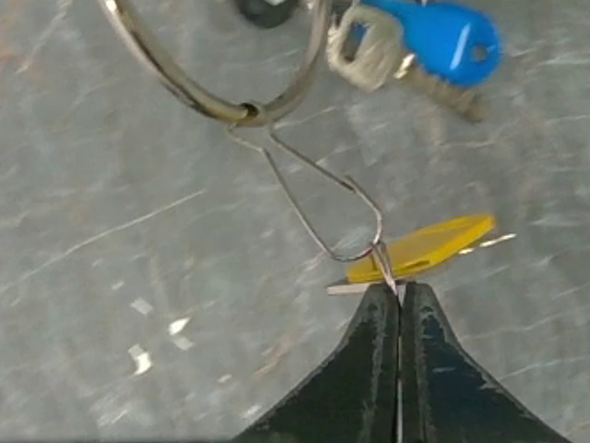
How far back from the lens is the spot at pixel (475, 279) (inches)? Just the number.
9.3
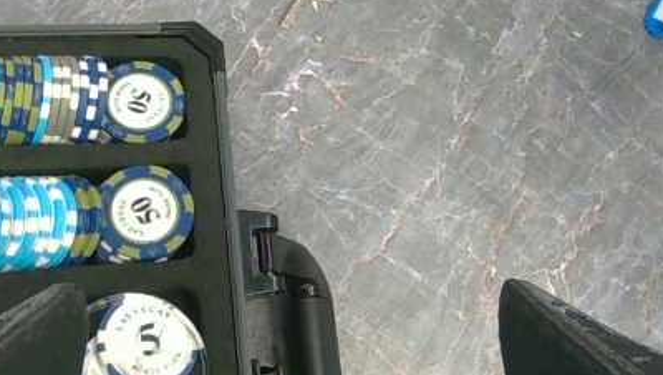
How far back from the lens is the spot at pixel (390, 133) (inches)? Just the number.
15.4
